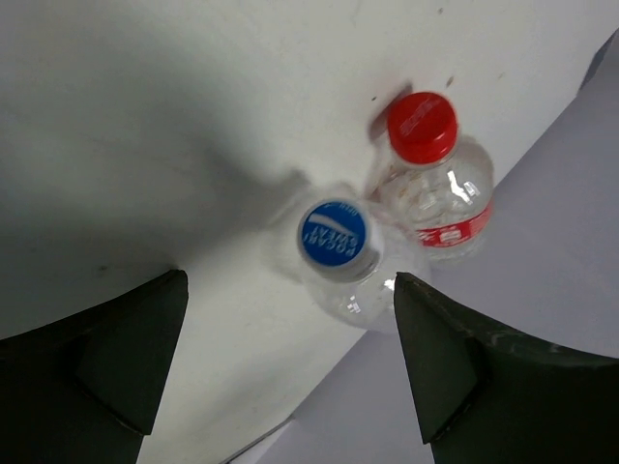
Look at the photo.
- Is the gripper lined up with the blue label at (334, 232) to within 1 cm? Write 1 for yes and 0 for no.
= 0
